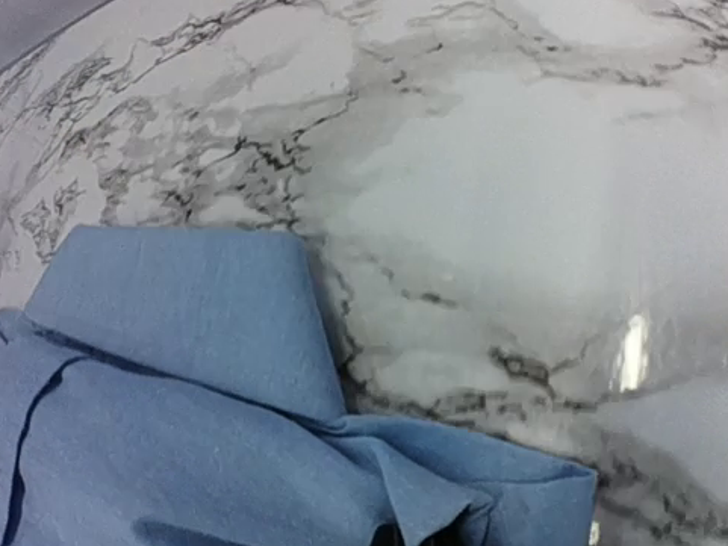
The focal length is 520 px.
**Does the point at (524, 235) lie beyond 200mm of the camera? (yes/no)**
No

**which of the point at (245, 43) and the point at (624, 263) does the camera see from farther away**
The point at (245, 43)

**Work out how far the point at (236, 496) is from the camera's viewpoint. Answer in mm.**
114mm

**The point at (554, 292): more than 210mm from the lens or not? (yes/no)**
No

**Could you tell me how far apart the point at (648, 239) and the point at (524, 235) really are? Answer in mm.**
27mm

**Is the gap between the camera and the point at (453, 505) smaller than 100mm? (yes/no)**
Yes

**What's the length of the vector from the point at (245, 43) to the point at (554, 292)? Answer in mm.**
152mm

